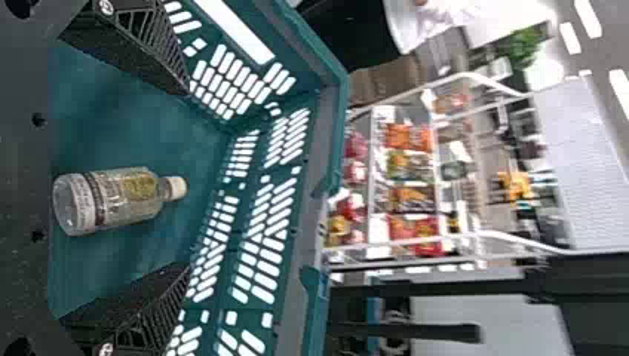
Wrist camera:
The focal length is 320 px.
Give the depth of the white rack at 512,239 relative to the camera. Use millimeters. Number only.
1008
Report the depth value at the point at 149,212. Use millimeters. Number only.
363
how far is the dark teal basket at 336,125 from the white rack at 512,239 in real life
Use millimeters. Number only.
896
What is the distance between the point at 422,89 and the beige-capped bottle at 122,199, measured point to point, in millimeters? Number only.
1317
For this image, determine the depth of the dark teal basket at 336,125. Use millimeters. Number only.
385
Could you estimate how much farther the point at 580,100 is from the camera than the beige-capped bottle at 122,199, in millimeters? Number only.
882
